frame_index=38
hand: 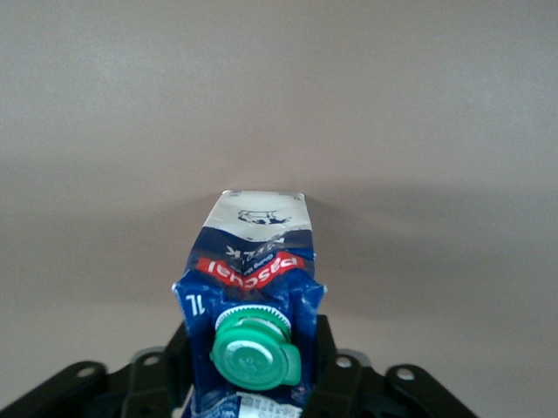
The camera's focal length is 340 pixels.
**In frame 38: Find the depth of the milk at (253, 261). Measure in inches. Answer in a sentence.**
From the lens, the milk at (253, 261) is about 5.9 in away.

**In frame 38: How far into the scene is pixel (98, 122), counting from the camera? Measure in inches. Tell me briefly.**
The z-distance from the camera to pixel (98, 122) is 11.7 in.

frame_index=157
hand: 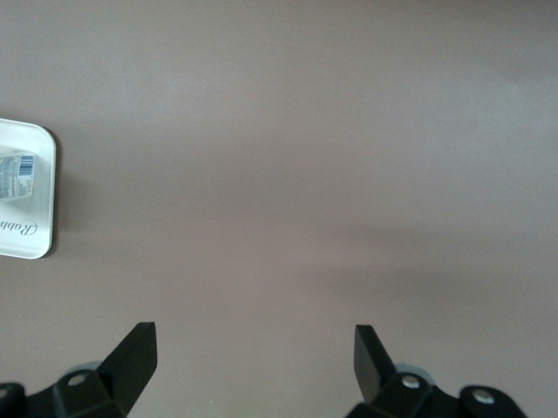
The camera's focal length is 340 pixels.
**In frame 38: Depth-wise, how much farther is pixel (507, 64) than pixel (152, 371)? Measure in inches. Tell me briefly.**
The extra depth of pixel (507, 64) over pixel (152, 371) is 6.8 in.

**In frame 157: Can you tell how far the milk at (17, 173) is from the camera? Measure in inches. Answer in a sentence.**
From the look of it, the milk at (17, 173) is 19.9 in from the camera.

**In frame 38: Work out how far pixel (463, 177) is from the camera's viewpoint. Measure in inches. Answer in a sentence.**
The distance from the camera to pixel (463, 177) comes out to 12.1 in.

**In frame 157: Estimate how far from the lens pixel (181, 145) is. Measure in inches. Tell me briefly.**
The camera is separated from pixel (181, 145) by 20.9 in.

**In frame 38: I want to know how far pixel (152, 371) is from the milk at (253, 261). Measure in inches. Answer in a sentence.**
A straight line from pixel (152, 371) to the milk at (253, 261) would be 2.3 in long.

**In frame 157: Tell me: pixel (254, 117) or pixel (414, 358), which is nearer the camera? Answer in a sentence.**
Of pixel (414, 358) and pixel (254, 117), the one nearer the lens is pixel (254, 117).

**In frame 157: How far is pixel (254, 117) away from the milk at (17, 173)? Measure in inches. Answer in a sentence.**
Taking depth into account, pixel (254, 117) and the milk at (17, 173) are 14.5 in apart.

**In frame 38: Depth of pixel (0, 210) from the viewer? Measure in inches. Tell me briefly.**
The distance between the lens and pixel (0, 210) is 12.4 in.

